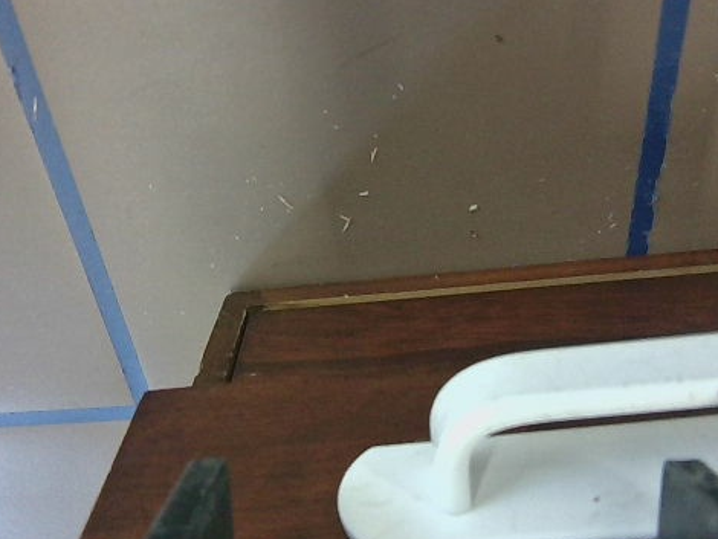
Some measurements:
Prompt: How far from the surface at (313,251) is the surface at (274,469)?
Response: roughly 138 millimetres

Prompt: How far from the surface at (451,196) is the surface at (9,425)?
Response: roughly 262 millimetres

Prompt: How far from the surface at (263,232) is the surface at (669,475)?
Response: roughly 209 millimetres

Prompt: Looking at this photo, what's the depth of the surface at (451,196)?
Response: It's 294 millimetres away.

Prompt: At what distance from the camera does the surface at (9,425) appear?
Response: Close to 380 millimetres.

Prompt: I'd like the distance from the camera to the surface at (263,232).
Response: Depth: 307 millimetres.

Prompt: camera to the surface at (669,475) distance pls
Response: It's 132 millimetres away.

